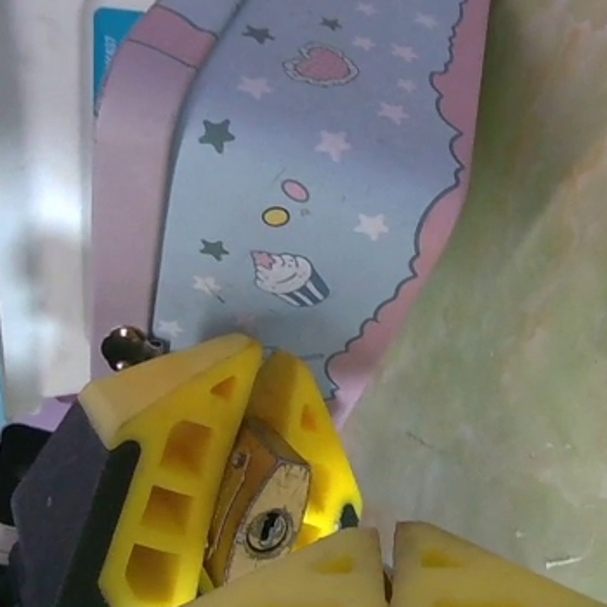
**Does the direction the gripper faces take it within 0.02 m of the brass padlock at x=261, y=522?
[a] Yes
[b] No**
b

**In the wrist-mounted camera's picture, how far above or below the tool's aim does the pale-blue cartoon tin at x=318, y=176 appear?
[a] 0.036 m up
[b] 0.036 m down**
a

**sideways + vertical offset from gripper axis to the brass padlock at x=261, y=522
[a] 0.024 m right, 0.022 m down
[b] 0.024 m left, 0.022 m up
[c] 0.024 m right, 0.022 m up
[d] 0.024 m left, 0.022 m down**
d

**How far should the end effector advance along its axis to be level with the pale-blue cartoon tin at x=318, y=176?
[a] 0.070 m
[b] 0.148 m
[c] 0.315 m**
a

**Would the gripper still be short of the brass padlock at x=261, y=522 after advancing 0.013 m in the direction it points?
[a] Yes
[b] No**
a

